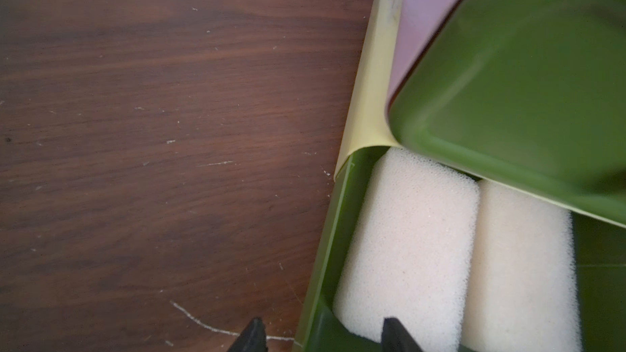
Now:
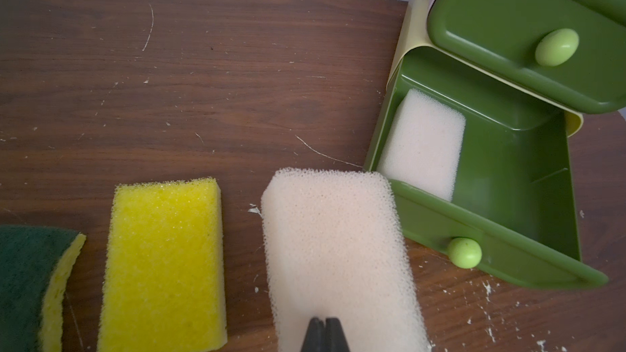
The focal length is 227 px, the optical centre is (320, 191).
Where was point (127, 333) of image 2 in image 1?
out of view
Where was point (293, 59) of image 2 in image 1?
[175, 134]
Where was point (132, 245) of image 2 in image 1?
out of view
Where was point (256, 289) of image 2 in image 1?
out of view
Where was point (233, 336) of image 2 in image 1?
out of view
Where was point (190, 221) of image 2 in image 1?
out of view
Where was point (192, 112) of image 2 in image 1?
out of view
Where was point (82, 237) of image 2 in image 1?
out of view
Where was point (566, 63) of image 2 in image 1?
out of view
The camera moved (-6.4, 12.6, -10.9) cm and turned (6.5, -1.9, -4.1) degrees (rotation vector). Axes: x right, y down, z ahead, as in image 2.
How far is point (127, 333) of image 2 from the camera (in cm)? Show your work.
Match in image 1: out of view, so can't triangulate
Estimated depth ≈ 14.0 cm
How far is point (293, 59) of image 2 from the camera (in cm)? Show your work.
Match in image 1: (175, 134)
Lens distortion: small, but non-square pixels can throw off triangulation
Estimated depth ≈ 28.0 cm
